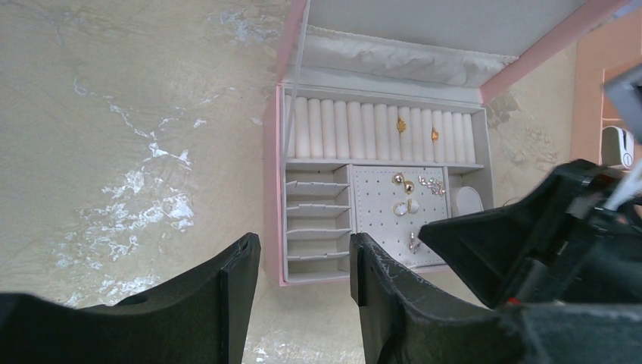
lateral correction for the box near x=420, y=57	9.0 centimeters right
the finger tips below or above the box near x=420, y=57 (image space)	below
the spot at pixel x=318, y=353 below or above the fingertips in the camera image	below
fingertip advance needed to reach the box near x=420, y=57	19.0 centimeters
